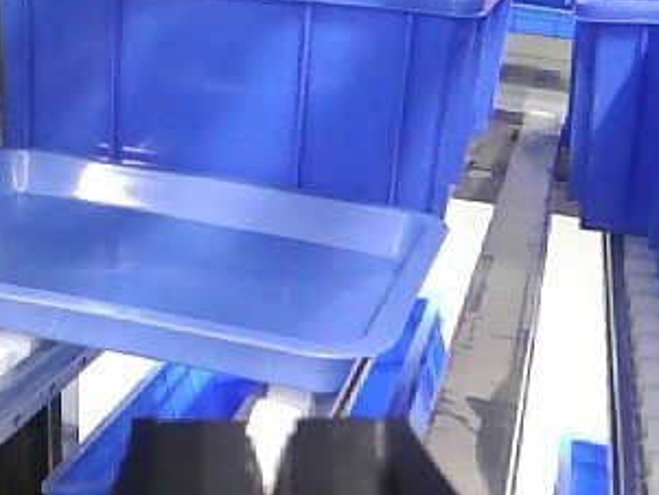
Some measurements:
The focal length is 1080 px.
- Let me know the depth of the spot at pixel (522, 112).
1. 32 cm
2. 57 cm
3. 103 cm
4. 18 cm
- 3. 103 cm
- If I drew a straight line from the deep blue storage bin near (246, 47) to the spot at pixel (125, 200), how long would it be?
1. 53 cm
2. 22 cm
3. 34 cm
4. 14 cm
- 4. 14 cm
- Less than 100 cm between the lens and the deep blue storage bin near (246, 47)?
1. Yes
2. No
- 1. Yes
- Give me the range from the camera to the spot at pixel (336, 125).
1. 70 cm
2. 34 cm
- 1. 70 cm
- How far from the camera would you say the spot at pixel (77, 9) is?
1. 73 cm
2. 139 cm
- 1. 73 cm
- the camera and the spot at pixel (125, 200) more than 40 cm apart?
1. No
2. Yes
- 2. Yes
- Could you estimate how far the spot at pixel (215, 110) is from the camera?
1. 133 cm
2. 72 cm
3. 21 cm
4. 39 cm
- 2. 72 cm
